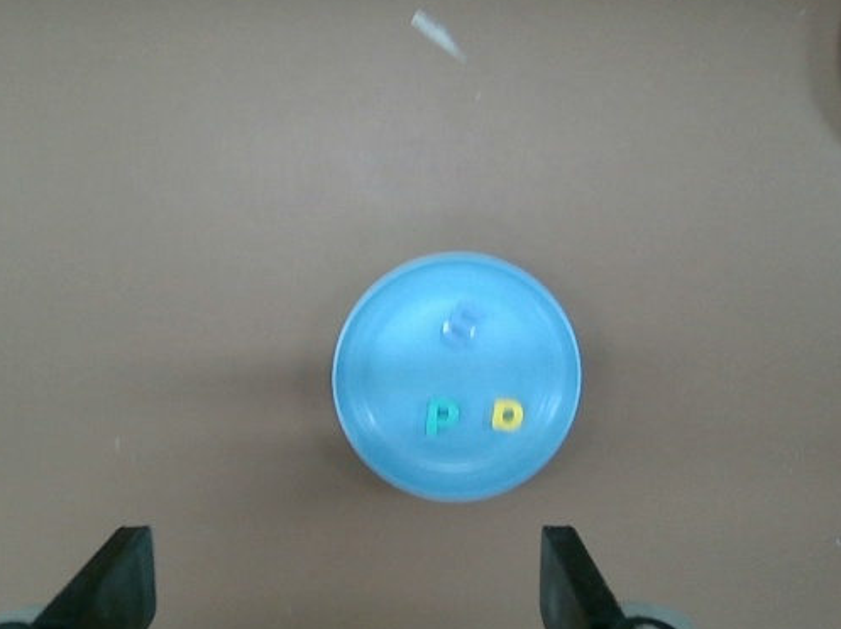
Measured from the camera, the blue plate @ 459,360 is 54 centimetres away.
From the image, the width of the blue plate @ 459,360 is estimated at 20 centimetres.
